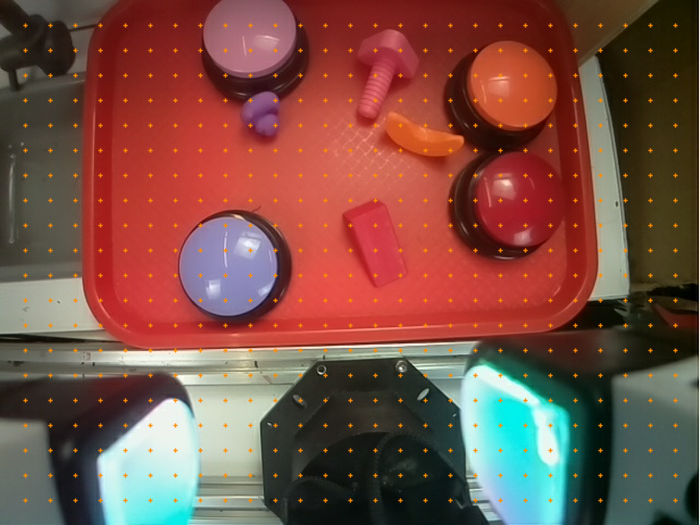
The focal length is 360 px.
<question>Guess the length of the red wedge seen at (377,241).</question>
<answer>6.5 cm</answer>
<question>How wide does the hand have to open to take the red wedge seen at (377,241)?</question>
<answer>3.1 cm</answer>
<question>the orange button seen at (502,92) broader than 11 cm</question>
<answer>no</answer>
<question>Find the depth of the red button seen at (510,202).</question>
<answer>25.7 cm</answer>
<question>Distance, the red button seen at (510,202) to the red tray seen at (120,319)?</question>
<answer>31.0 cm</answer>
